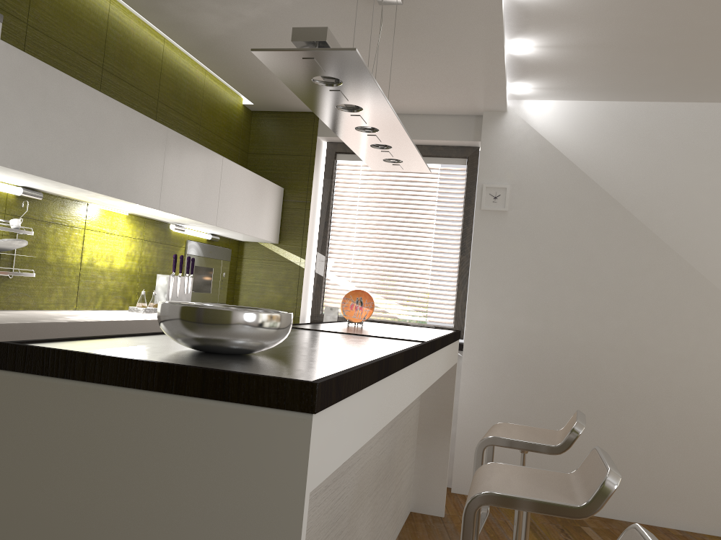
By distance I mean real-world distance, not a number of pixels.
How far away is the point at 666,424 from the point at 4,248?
389 centimetres

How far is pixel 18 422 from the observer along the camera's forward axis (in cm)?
124

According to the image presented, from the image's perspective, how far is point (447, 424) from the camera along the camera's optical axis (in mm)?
3912

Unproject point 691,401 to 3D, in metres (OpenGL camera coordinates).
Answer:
(2.11, -0.84, -4.09)

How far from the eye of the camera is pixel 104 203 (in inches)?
126

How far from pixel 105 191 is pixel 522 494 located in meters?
2.12

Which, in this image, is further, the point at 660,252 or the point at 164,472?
the point at 660,252

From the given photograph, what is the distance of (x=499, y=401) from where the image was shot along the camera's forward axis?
4372 millimetres

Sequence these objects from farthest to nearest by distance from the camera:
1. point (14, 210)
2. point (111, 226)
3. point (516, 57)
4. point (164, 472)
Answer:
point (516, 57)
point (111, 226)
point (14, 210)
point (164, 472)

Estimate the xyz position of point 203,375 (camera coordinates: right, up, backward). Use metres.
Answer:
(-0.28, -0.19, -1.15)

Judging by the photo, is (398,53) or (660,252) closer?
(398,53)

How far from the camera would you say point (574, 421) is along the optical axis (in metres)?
2.78

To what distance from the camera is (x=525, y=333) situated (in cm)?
436

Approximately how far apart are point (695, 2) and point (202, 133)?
2957 mm

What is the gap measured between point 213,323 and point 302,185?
3.65 meters

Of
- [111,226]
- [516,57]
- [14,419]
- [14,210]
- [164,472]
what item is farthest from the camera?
[516,57]

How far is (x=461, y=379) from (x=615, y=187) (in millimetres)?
1656

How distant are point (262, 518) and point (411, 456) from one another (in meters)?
2.78

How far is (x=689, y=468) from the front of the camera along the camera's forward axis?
4.07 m

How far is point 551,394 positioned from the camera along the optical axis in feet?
14.1

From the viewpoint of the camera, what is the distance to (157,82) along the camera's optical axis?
148 inches

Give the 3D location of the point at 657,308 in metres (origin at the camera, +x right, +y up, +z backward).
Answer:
(1.93, -0.25, -4.17)

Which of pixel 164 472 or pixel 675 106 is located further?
pixel 675 106
